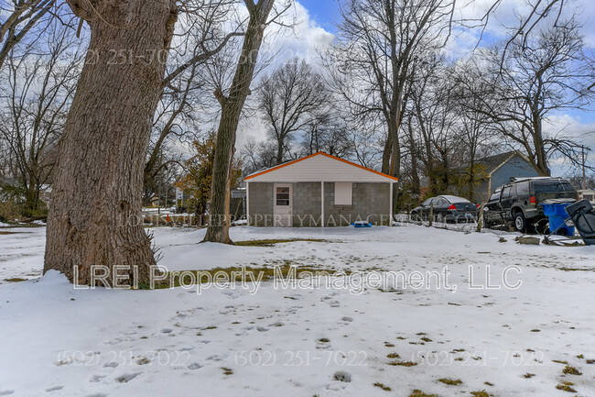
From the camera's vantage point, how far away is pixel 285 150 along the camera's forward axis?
36.2 m

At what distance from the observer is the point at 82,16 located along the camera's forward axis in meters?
3.98

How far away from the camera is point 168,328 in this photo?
2.79 metres

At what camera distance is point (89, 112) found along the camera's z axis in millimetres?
3723

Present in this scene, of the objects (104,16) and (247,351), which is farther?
(104,16)

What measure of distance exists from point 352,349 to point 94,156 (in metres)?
3.20

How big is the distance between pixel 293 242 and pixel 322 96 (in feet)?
89.0

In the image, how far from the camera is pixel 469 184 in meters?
24.7

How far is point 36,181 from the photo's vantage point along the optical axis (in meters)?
22.5

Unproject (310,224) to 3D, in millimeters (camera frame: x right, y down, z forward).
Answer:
(663, 1280, 17375)

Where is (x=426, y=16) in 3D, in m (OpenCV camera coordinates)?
(1.64, -2.31, 4.43)

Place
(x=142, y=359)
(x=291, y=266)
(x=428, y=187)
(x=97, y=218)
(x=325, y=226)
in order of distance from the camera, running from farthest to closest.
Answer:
(x=428, y=187) > (x=325, y=226) > (x=291, y=266) > (x=97, y=218) > (x=142, y=359)

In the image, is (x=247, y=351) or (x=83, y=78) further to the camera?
(x=83, y=78)

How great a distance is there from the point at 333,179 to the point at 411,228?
438 centimetres

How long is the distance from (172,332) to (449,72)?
738 inches

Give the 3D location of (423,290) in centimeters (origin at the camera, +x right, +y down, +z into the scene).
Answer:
(155, 113, 429)

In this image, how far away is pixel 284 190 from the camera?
17703mm

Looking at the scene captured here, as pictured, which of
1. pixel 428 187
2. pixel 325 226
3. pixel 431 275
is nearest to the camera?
pixel 431 275

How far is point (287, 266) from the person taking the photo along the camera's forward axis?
6270 mm

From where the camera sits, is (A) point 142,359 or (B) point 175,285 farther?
(B) point 175,285

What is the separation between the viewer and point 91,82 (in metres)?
3.82

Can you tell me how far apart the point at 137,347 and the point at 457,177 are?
25893 mm

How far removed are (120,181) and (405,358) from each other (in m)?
3.30
